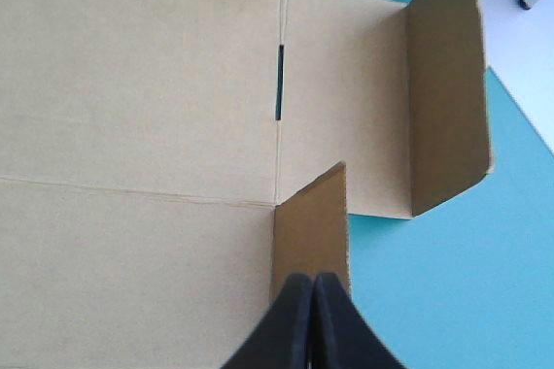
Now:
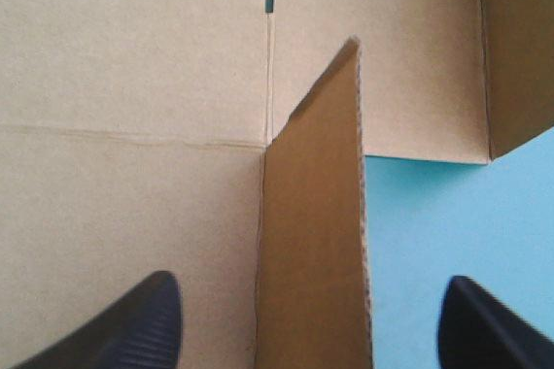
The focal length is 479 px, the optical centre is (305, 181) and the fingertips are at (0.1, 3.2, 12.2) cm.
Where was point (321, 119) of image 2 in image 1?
[321, 198]
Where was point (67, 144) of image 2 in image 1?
[153, 202]
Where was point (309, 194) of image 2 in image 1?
[313, 237]
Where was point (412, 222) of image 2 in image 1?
[363, 255]
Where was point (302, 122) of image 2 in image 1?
[307, 197]
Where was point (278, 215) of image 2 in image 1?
[288, 249]
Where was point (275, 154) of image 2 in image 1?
[284, 212]
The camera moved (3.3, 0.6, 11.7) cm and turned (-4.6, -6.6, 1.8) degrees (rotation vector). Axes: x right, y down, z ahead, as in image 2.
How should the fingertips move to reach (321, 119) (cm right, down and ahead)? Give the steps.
In image 1: (321, 198)
Lens distortion: small
Without the rotation = (321, 198) rotated by (4.6, 6.6, -1.8) degrees = (377, 158)
Shift in x = 377 - 321 = 56 px
Pixels from centre = 377 - 305 = 72 px
Depth = (focal length * move right - pixels from centre * move ahead) / shift = (479 * 3.3 - 72 * 11.7) / 56 = (1580.7 - 842.4) / 56 = 738.3 / 56 = 13.2 cm
Right of the camera = (x - centre x) * depth / focal length = (321 - 305) * 13.2 / 479 = 0.4 cm
Down from the camera = (y - centre y) * depth / focal length = (119 - 181) * 13.2 / 479 = -1.7 cm
From the fingertips = (right, down, depth) - fingertips = (0.4, -1.7, 13.2) - (0.1, 3.2, 12.2) = (0.3, -4.9, 1.0) cm
Between the fingers? no
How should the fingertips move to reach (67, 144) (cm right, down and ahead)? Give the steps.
In image 1: (153, 202)
Lens distortion: small
Without the rotation = (153, 202) rotated by (4.6, 6.6, -1.8) degrees = (212, 167)
Shift in x = 212 - 67 = 145 px
Pixels from centre = 212 - 305 = -93 px
Depth = (focal length * move right - pixels from centre * move ahead) / shift = (479 * 3.3 - (-93) * 11.7) / 145 = (1580.7 - (-1088.1)) / 145 = 2668.8 / 145 = 18.4 cm
Right of the camera = (x - centre x) * depth / focal length = (67 - 305) * 18.4 / 479 = -9.1 cm
Down from the camera = (y - centre y) * depth / focal length = (144 - 181) * 18.4 / 479 = -1.4 cm
From the fingertips = (right, down, depth) - fingertips = (-9.1, -1.4, 18.4) - (0.1, 3.2, 12.2) = (-9.2, -4.6, 6.2) cm
Between the fingers? no
